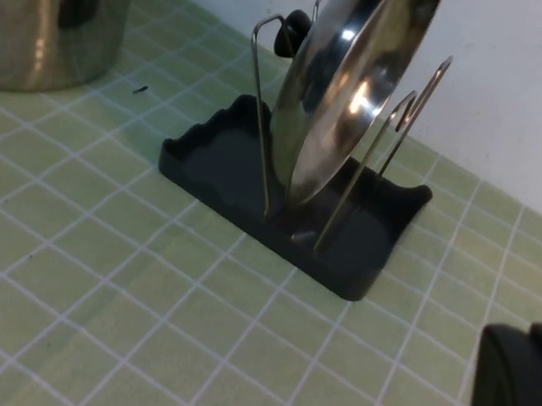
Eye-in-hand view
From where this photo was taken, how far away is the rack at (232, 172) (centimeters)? approximately 52.8 cm
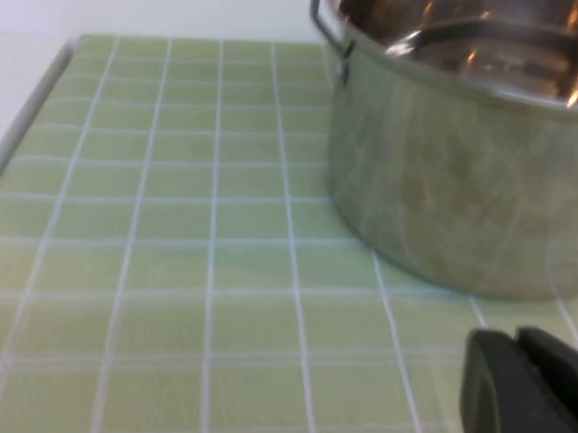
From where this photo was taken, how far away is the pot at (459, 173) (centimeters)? approximately 26.9 cm
